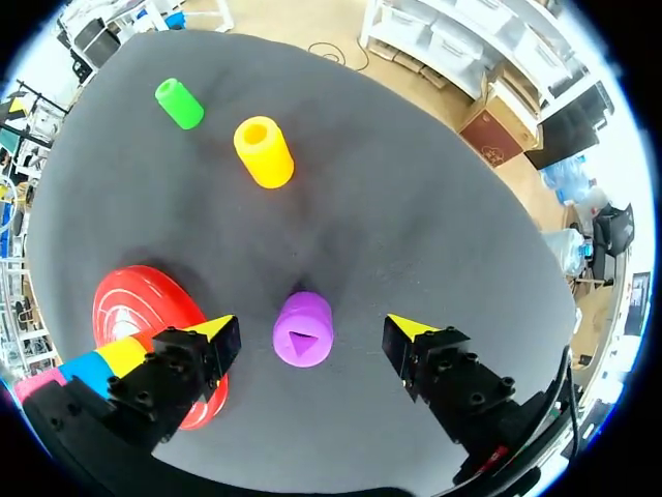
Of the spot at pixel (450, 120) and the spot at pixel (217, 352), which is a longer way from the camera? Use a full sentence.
Of the two, the spot at pixel (450, 120) and the spot at pixel (217, 352), the farther is the spot at pixel (450, 120).
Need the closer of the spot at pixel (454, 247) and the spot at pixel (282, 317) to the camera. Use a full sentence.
In the depth comparison of the spot at pixel (454, 247) and the spot at pixel (282, 317), the closer one is the spot at pixel (282, 317).
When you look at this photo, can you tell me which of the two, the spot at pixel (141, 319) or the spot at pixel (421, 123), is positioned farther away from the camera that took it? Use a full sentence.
Between the spot at pixel (141, 319) and the spot at pixel (421, 123), the greater distance from the camera belongs to the spot at pixel (421, 123).
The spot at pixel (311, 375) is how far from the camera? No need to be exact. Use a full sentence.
The distance from the camera to the spot at pixel (311, 375) is 15 cm.
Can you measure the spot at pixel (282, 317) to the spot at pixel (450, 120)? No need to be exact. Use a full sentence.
Taking depth into account, the spot at pixel (282, 317) and the spot at pixel (450, 120) are 137 cm apart.
